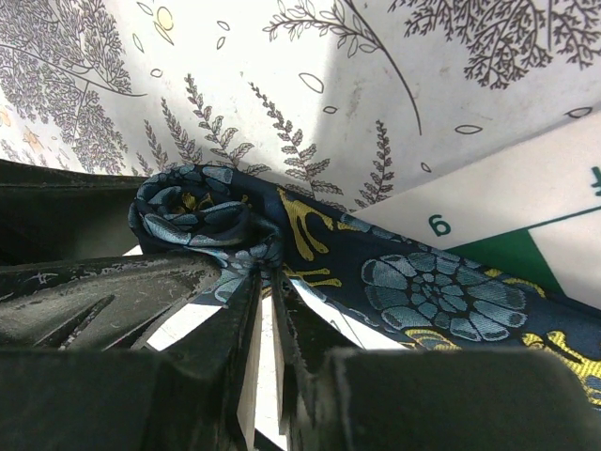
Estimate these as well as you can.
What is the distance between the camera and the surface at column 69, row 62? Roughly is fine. 175 mm
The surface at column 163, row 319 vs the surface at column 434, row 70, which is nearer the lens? the surface at column 434, row 70
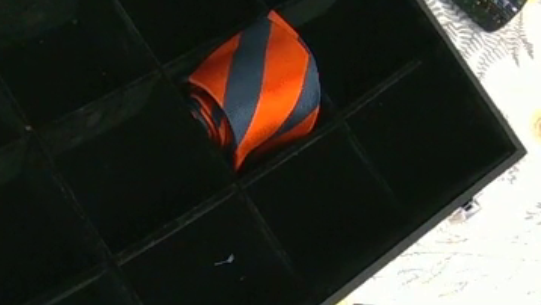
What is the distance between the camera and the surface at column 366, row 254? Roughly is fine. 389 mm
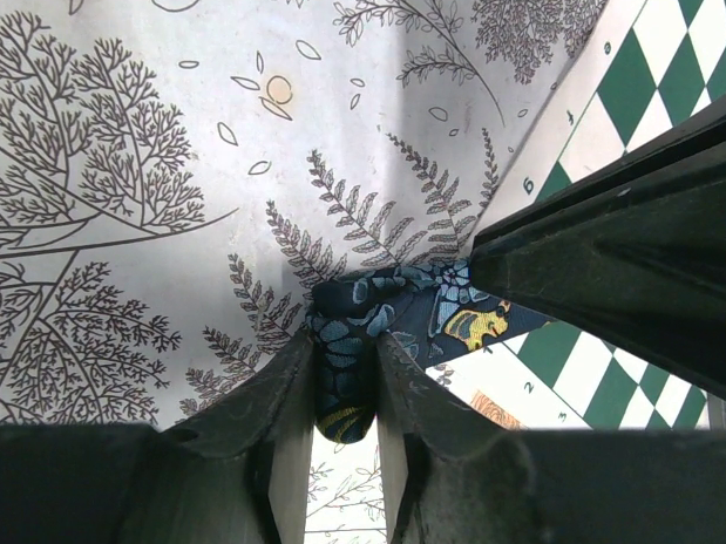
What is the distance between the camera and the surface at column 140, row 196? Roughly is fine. 120 mm
